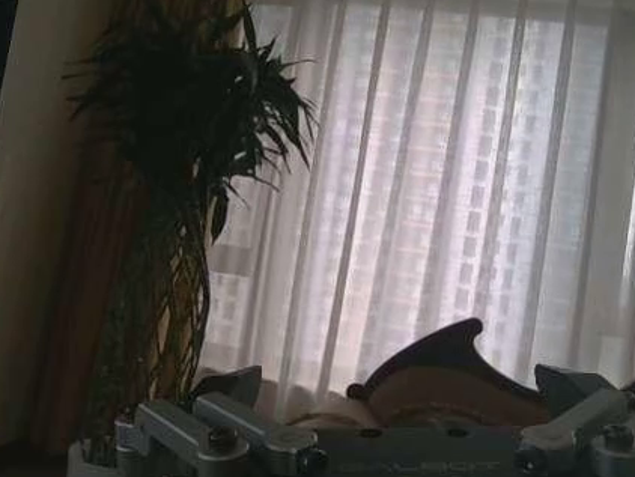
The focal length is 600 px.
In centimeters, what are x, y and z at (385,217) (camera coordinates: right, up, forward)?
(28.3, 8.7, 243.0)

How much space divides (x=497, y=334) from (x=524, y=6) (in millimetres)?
1352

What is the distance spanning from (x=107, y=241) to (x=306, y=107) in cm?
107.5

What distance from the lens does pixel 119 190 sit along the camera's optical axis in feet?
8.164

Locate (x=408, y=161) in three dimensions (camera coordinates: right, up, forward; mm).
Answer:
(377, 317, 2430)

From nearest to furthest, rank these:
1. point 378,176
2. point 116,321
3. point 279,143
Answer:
1. point 116,321
2. point 279,143
3. point 378,176

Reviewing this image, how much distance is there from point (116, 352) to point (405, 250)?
1.167 m

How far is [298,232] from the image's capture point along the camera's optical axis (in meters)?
2.517

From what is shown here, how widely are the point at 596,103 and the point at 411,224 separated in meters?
0.889

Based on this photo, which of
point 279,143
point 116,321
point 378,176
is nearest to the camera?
point 116,321

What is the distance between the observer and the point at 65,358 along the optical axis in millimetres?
2459

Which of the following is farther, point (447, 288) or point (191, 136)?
point (447, 288)

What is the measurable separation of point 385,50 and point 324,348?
4.192ft

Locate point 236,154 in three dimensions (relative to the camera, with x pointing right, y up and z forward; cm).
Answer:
(-24.7, 26.1, 186.6)

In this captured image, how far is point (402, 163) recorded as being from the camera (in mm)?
2435

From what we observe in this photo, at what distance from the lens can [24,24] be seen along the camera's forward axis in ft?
7.141

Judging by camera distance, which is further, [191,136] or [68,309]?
[68,309]

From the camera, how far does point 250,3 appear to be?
2647mm

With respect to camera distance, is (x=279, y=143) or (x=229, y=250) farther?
(x=229, y=250)

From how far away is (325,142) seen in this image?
252.7cm

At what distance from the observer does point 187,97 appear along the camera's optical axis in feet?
5.676

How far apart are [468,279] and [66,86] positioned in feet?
5.729

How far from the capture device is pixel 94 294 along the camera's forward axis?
2480 mm
